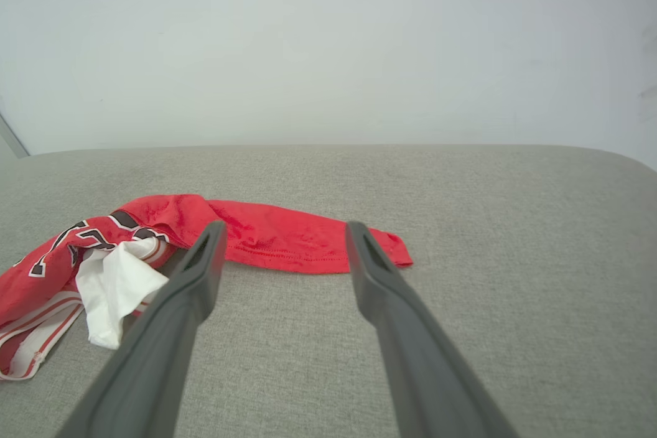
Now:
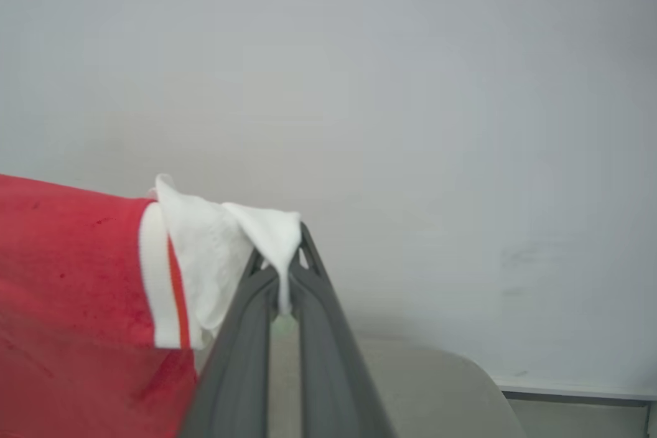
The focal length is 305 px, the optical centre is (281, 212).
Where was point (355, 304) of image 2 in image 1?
[471, 133]
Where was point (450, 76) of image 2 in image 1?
out of view
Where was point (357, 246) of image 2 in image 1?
[480, 47]
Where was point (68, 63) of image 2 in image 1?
out of view
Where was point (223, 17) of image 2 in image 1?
out of view
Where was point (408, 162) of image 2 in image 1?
out of view
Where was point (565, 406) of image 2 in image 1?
out of view
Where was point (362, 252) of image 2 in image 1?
[486, 55]
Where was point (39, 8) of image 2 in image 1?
out of view
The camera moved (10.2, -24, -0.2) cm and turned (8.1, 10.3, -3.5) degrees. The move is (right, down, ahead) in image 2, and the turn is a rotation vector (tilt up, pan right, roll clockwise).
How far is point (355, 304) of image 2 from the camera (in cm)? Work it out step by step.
Match in image 1: (471, 133)
Lens distortion: small
Corrected for the turn = (471, 133) rotated by (-8.1, -10.3, 3.5) degrees = (401, 191)
Parallax in y = 191 − 304 = -113 px
Pixels from centre = 191 − 212 = -21 px
Depth = (focal length × move down − pixels from centre × move ahead) / parallax = (305 × (-24) − (-21) × (-0.2)) / (-113) = (-7320 − 4.2) / (-113) = -7324.2 / (-113) = 64.8 cm
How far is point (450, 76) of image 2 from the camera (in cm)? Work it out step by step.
Match in image 1: out of view, so can't triangulate
Estimated depth ≈ 41.9 cm
